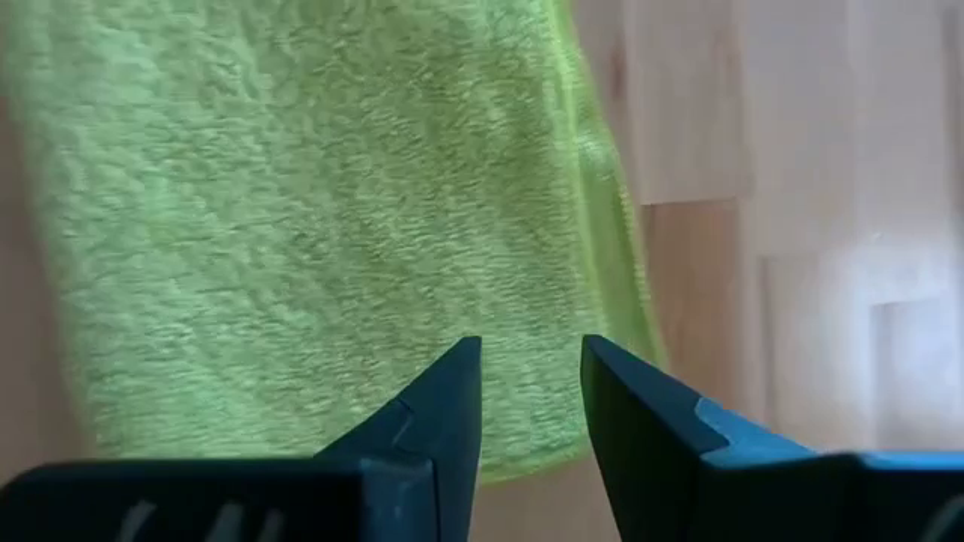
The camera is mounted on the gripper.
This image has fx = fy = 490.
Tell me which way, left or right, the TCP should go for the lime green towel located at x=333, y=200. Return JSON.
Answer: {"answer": "left"}
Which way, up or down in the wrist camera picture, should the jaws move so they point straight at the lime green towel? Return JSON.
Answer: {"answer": "up"}
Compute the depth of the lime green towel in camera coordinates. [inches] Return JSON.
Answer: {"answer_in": 5.6}
